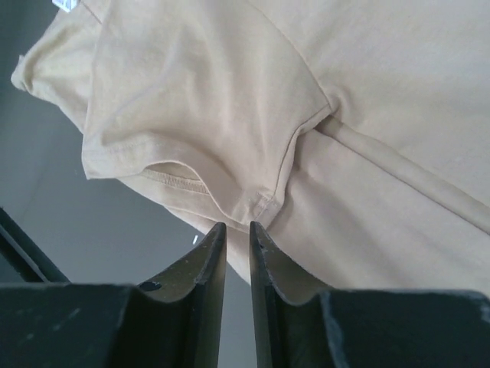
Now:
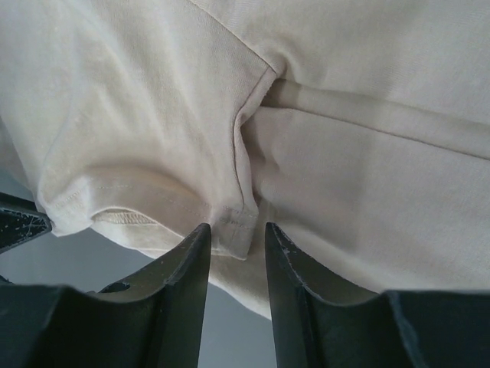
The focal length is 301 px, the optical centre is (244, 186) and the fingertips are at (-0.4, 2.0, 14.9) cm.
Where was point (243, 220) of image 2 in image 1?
[268, 206]
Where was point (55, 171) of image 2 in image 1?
[121, 123]
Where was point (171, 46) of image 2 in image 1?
[262, 65]
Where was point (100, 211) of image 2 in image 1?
[160, 162]
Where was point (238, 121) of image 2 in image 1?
[298, 132]
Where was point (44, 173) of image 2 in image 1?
[111, 121]
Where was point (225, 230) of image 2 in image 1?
[252, 210]
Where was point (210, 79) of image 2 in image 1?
[286, 97]
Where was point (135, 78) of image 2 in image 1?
[222, 77]
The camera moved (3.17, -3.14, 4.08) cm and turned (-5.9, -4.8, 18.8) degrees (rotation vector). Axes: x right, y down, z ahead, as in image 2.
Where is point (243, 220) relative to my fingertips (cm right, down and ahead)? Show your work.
Match in image 1: (268, 206)
Lens distortion: small
Without the rotation = (268, 206) rotated by (5.9, 4.8, -18.8) degrees = (293, 163)
Parallax in y = 163 − 220 = -57 px
Pixels from centre = 163 − 186 = -23 px
Depth = (focal length × move down − pixels from centre × move ahead) ÷ parallax = (301 × (-3.14) − (-23) × 4.08) ÷ (-57) = (-945.14 − (-93.84)) ÷ (-57) = -851.3 ÷ (-57) = 14.9 cm
Right of the camera = (x − centre x) × depth ÷ focal length = (243 − 244) × 14.9 ÷ 301 = 0.0 cm
Down from the camera = (y − centre y) × depth ÷ focal length = (220 − 186) × 14.9 ÷ 301 = 1.7 cm
From the fingertips = (right, down, depth) − fingertips = (0.0, 1.7, 14.9) − (-0.4, 2.0, 14.9) = (0.4, -0.3, 0.0) cm
Would the fingertips close on that exact spot? yes
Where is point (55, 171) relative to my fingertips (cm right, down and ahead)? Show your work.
Match in image 1: (121, 123)
Lens distortion: small
Without the rotation = (121, 123) rotated by (5.9, 4.8, -18.8) degrees = (129, 132)
Parallax in x = 129 − 55 = 74 px
Pixels from centre = 129 − 244 = -115 px
Depth = (focal length × move right − pixels from centre × move ahead) ÷ parallax = (301 × 3.17 − (-115) × 4.08) ÷ 74 = (954.17 − (-469.2)) ÷ 74 = 1423.37 ÷ 74 = 19.2 cm
Right of the camera ≈ -12.2 cm
Down from the camera ≈ -1.0 cm
From the fingertips = (right, down, depth) − fingertips = (-12.2, -1.0, 19.2) − (-0.4, 2.0, 14.9) = (-11.8, -3.0, 4.3) cm
Would the fingertips close on that exact spot? no
